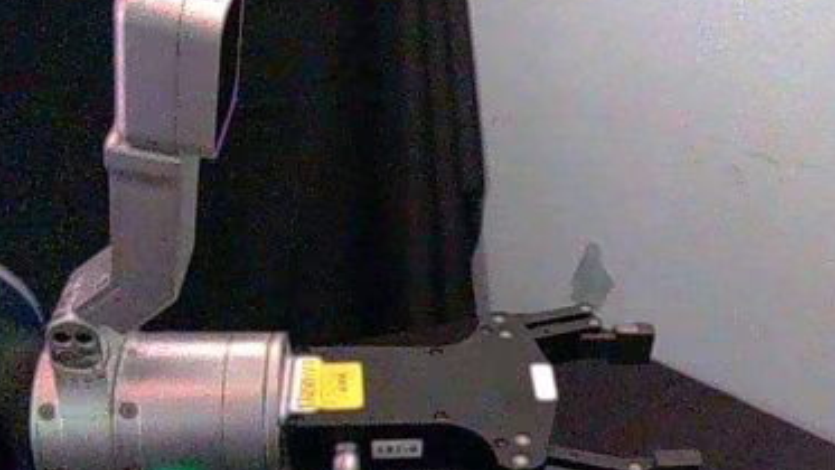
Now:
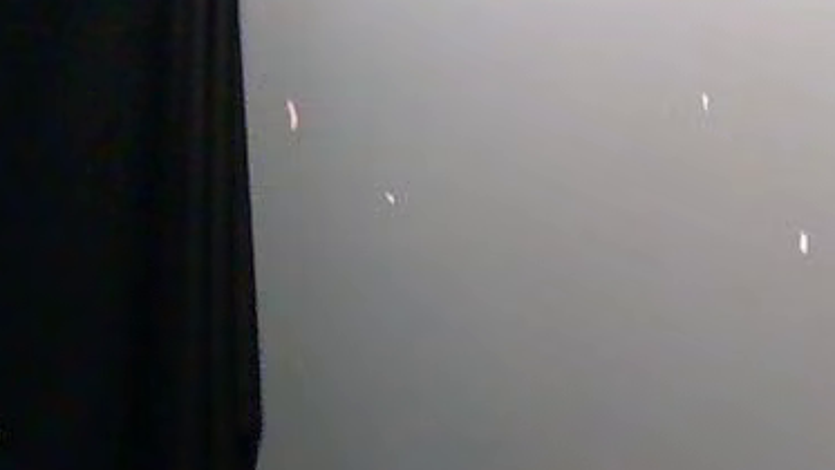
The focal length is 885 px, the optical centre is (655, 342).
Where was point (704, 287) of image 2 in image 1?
out of view
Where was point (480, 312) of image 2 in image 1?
[731, 11]
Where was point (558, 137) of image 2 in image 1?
out of view
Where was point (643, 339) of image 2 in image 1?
out of view
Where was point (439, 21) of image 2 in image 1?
out of view
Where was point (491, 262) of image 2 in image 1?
out of view
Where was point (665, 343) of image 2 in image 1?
out of view
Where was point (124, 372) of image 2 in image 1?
[349, 130]
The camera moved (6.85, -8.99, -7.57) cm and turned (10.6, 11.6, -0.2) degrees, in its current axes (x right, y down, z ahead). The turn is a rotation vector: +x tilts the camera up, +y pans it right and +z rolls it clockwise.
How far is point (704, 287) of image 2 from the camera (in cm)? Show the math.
In image 1: out of view, so can't triangulate
Estimated depth ≈ 56.8 cm
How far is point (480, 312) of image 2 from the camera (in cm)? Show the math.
In image 1: (731, 11)
Lens distortion: small
With the camera's turn undone = (731, 11) rotated by (-10.6, -11.6, 0.2) degrees = (552, 187)
Disparity in y = 187 − 312 = -125 px
Pixels from centre = 187 − 342 = -155 px
Depth = (focal length × move down − pixels from centre × move ahead) / disparity = (885 × (-8.99) − (-155) × (-7.57)) / (-125) = (-7956.15 − 1173.35) / (-125) = -9129.5 / (-125) = 73.0 cm
